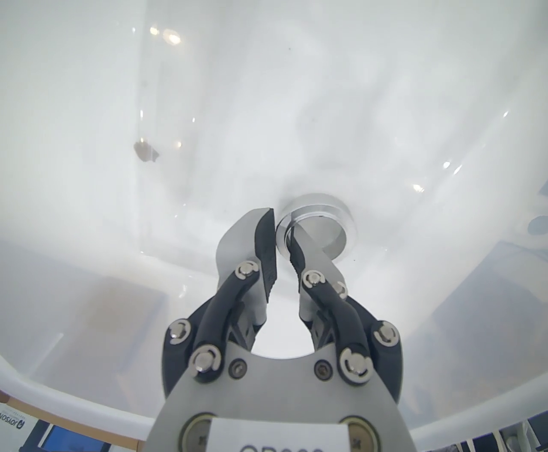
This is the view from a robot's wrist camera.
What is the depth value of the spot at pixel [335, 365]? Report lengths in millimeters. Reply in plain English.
62 mm or so.
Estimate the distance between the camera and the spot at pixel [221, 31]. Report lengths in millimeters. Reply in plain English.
That's 80 mm.
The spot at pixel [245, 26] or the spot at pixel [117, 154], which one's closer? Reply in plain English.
The spot at pixel [245, 26] is the nearer one.
